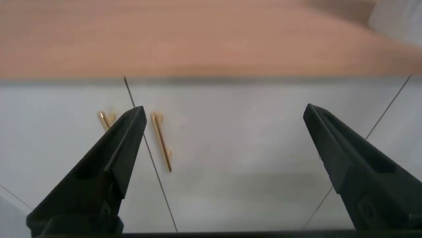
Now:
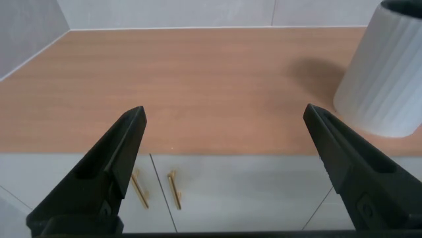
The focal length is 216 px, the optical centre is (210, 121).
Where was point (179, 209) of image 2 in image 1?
[169, 171]
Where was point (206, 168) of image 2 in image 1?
[202, 95]
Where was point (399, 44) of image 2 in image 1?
out of view
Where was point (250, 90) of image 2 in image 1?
[260, 18]
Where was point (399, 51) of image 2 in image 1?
out of view
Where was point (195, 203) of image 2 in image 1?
[190, 164]
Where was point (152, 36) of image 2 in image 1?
out of view
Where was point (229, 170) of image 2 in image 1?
[234, 98]
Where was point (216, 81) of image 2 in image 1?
[217, 12]
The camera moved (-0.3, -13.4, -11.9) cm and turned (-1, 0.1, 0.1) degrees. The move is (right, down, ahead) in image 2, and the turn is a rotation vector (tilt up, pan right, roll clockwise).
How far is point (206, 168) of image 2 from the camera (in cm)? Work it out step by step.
Match in image 1: (202, 95)
Lens distortion: small
Without the rotation = (202, 95) rotated by (1, -0.1, -0.1) degrees = (202, 91)
Shift in y = 91 - 168 = -77 px
Pixels from centre = 91 - 121 = -30 px
Depth = (focal length * move down - pixels from centre * move ahead) / shift = (216 * (-13.4) - (-30) * (-11.9)) / (-77) = (-2894.4 - 357) / (-77) = -3251.4 / (-77) = 42.2 cm
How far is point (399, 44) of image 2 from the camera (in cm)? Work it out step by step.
Match in image 1: out of view, so can't triangulate
Estimated depth: about 29.7 cm
